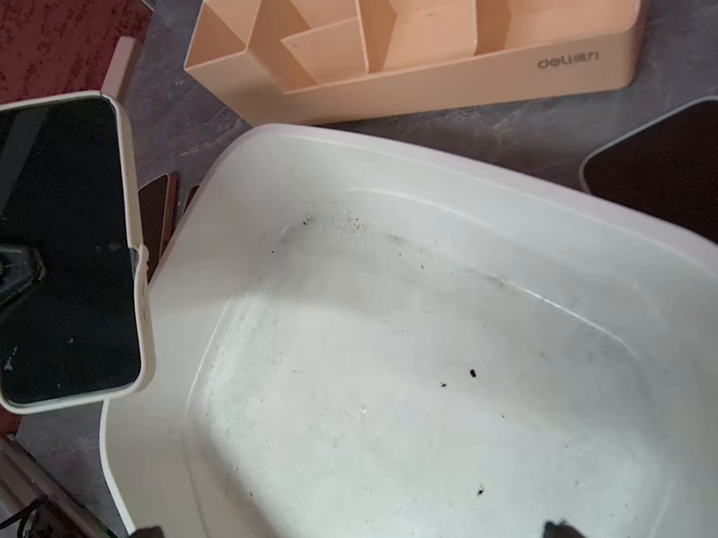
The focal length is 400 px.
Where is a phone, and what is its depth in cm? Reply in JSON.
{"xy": [71, 353], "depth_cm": 20.0}
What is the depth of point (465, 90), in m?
0.277
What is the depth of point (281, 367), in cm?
33.4
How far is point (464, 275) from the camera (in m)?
0.267
